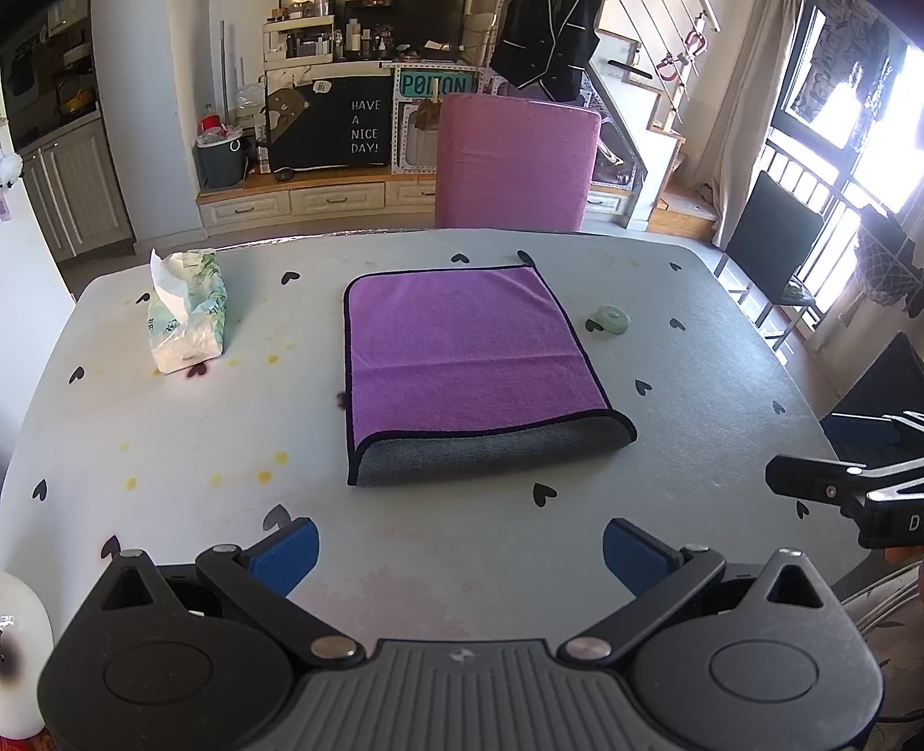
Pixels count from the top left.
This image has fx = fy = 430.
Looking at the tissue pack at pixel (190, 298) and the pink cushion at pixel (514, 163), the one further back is the pink cushion.
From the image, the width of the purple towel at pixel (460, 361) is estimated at 29 cm.
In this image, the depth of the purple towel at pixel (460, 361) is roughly 50 cm.
